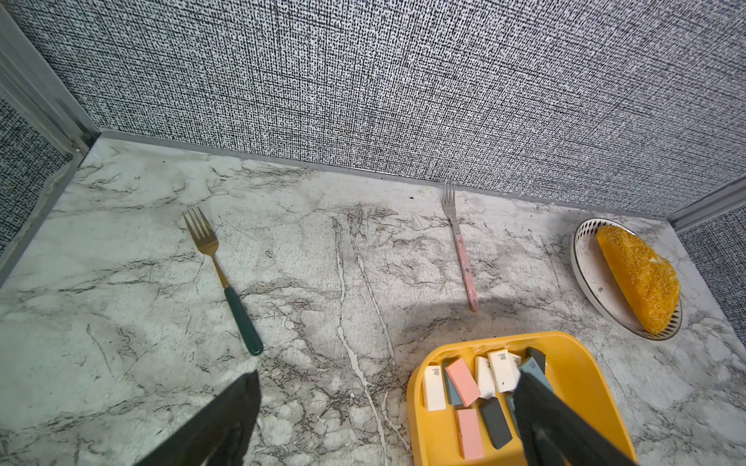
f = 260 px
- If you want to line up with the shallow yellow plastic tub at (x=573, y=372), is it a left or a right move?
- Right
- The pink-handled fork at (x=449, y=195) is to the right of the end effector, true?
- Yes
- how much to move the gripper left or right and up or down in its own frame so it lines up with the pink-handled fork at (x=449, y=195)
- Right 12.1 cm; down 5.9 cm
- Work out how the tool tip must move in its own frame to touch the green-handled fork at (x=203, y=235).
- Left 22.5 cm; down 5.9 cm; forward 23.2 cm
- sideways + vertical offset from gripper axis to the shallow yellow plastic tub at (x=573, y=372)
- Right 24.4 cm; down 20.6 cm
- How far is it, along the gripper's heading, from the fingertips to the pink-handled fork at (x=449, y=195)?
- Roughly 38.0 cm
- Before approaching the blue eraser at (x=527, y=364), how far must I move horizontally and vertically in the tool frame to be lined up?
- Right 18.1 cm; down 19.2 cm
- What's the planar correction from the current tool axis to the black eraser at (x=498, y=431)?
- Right 13.5 cm; down 23.5 cm
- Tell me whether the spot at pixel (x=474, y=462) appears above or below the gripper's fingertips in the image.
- Below
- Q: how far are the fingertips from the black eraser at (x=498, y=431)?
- Roughly 29.3 cm
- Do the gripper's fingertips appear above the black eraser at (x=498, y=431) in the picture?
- Yes
